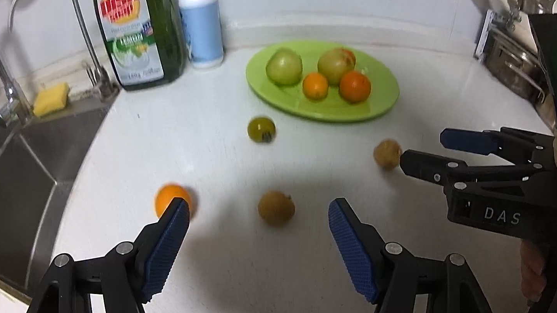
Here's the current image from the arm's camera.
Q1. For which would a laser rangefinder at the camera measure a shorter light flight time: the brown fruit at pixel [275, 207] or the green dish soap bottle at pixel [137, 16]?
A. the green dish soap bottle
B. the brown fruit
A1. B

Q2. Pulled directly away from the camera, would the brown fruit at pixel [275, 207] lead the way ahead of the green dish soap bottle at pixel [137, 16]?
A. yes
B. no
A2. B

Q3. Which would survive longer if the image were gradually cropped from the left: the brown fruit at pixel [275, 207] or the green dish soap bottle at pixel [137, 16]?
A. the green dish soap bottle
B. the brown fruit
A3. B

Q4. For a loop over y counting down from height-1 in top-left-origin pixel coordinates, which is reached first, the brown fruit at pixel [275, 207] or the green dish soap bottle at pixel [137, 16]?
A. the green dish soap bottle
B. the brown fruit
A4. B

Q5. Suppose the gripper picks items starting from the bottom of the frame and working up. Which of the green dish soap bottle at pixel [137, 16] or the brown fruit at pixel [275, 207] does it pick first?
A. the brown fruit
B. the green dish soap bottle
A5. A

